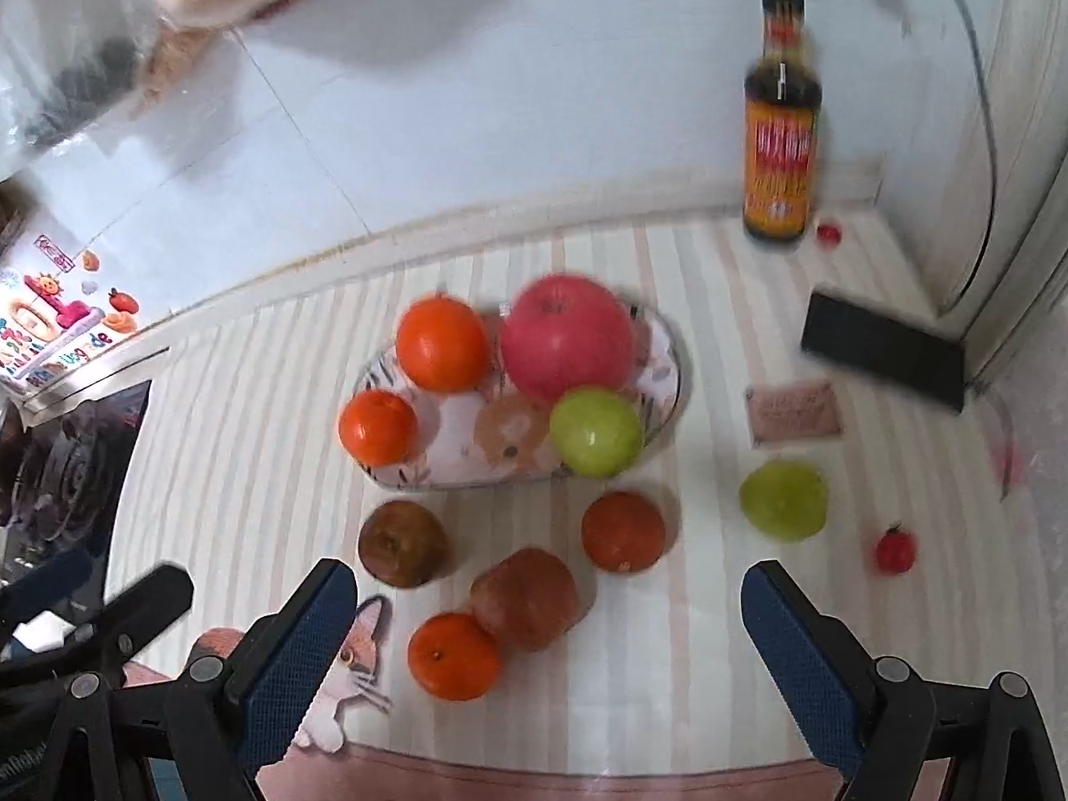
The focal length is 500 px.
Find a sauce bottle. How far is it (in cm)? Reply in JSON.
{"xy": [783, 94], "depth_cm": 27.6}
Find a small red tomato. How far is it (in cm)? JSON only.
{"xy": [894, 552], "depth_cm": 26.4}
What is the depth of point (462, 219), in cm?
46.5
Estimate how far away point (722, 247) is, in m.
0.426
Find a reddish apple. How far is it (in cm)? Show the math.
Location: (566, 335)
Endpoints: (500, 351), (630, 322)
Span in the image = √((630 - 500)² + (351 - 322)²) = 133 px
Physical span ≈ 9.2 cm
Distance from the camera = focal length × physical span / span in the image = 500 × 9.2 / 133 = 34.6 cm
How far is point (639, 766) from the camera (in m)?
0.264
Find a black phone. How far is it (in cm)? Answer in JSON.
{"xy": [921, 361], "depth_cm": 32.5}
